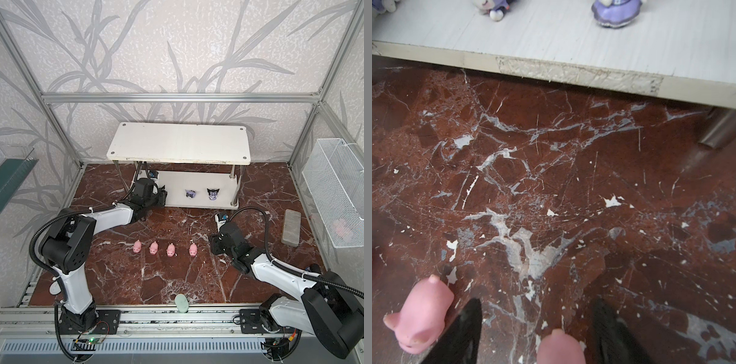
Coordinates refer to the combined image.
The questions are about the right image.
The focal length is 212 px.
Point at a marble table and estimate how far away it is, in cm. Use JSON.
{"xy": [534, 161], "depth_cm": 19.6}
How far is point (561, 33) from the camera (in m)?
0.154
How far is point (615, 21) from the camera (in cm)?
13.8
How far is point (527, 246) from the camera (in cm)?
17.1
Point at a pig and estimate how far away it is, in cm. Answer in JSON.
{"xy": [562, 352], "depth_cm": 12.3}
